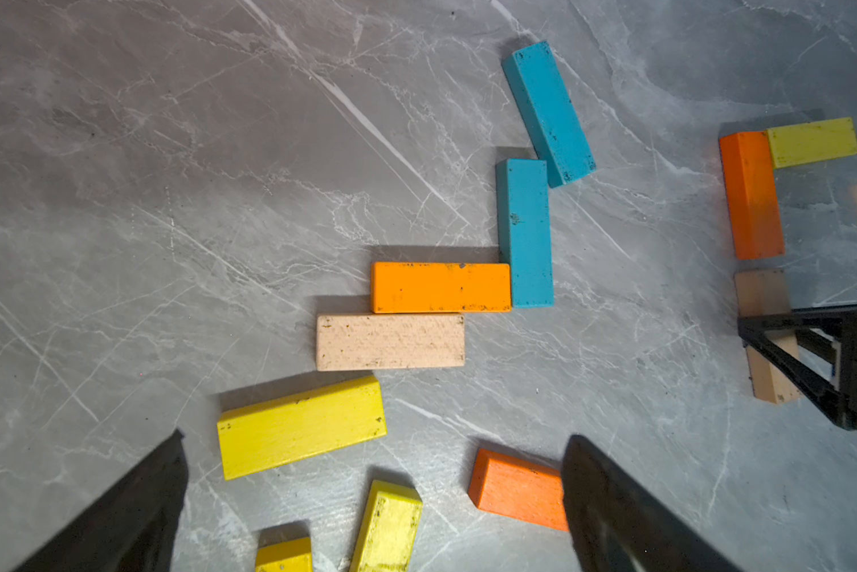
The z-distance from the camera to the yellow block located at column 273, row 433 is 0.204m.
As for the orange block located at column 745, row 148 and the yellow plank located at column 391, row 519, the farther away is the orange block.
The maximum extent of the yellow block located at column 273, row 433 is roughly 0.087m.
